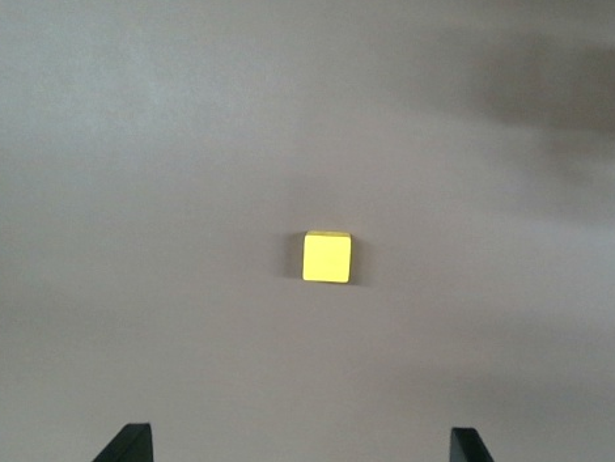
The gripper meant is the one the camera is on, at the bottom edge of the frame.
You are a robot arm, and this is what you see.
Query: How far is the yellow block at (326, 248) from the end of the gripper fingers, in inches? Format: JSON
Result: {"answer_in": 15.3}
